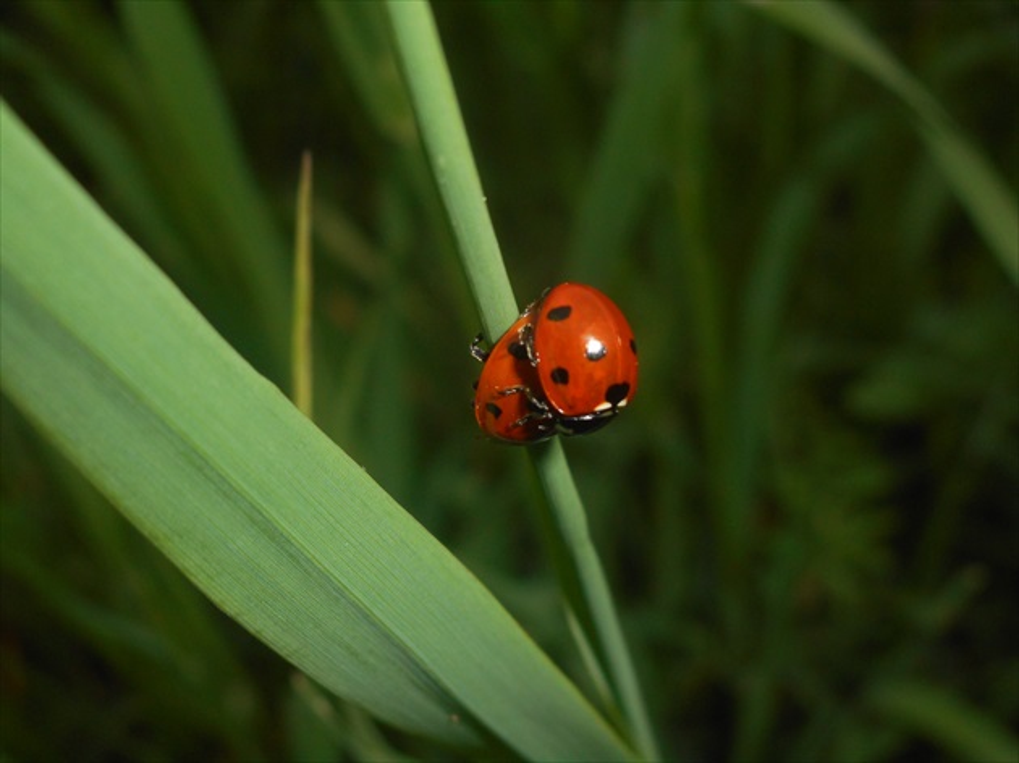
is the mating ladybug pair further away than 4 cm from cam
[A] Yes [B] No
A
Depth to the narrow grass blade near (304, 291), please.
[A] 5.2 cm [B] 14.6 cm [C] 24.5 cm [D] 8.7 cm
D
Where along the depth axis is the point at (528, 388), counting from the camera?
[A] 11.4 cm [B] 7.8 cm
B
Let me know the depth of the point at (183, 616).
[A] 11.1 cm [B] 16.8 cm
A
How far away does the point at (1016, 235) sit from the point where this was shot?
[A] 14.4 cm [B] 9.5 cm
B
